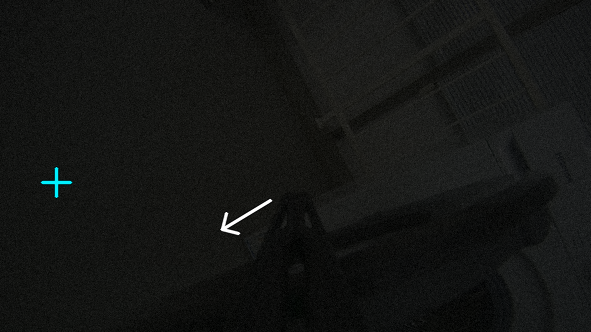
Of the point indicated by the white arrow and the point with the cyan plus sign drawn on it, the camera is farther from the point indicated by the white arrow.
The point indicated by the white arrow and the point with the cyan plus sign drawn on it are 17.8 inches apart.
